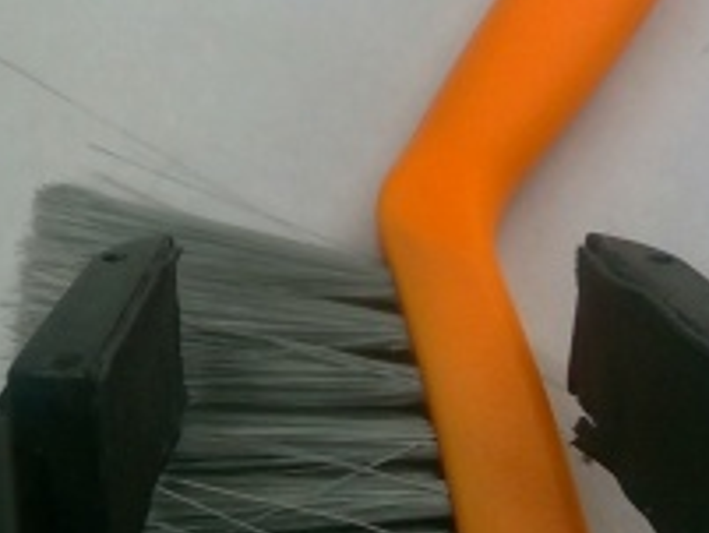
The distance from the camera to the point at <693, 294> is 8 cm.
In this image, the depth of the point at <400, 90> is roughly 15 cm.
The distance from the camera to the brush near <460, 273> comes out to 11 cm.
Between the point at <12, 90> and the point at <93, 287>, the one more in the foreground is the point at <93, 287>.
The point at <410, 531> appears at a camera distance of 10 cm.
